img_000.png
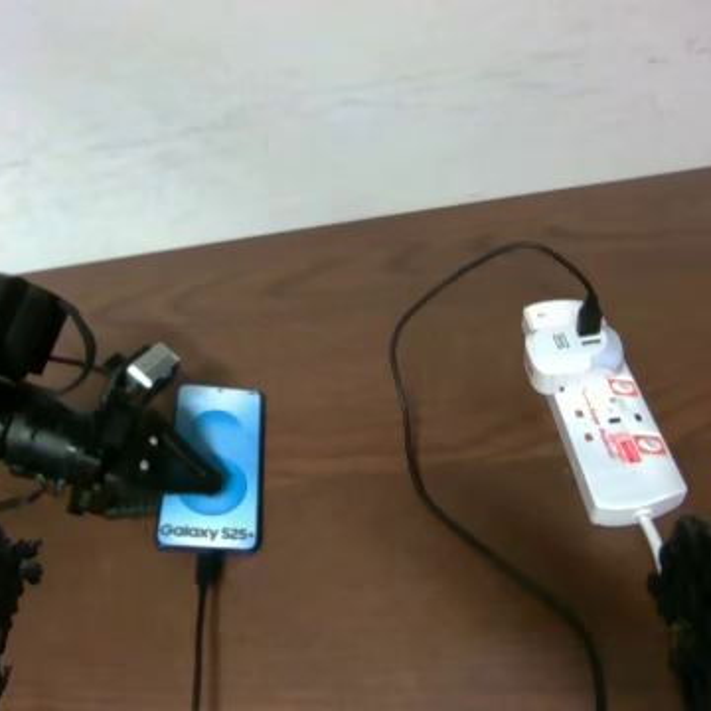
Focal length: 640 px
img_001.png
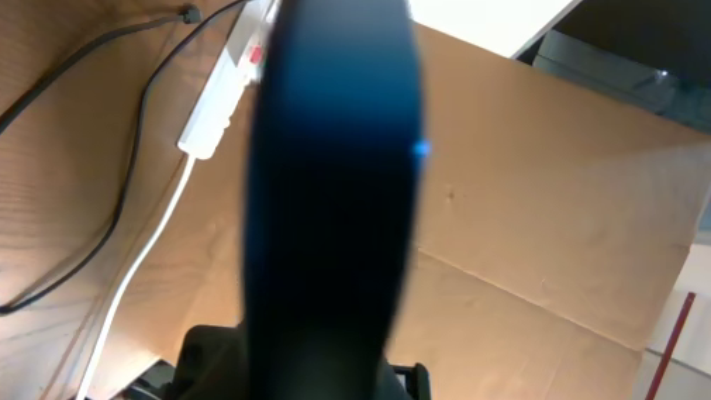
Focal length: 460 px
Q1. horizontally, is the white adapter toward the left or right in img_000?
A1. right

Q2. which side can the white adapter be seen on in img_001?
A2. left

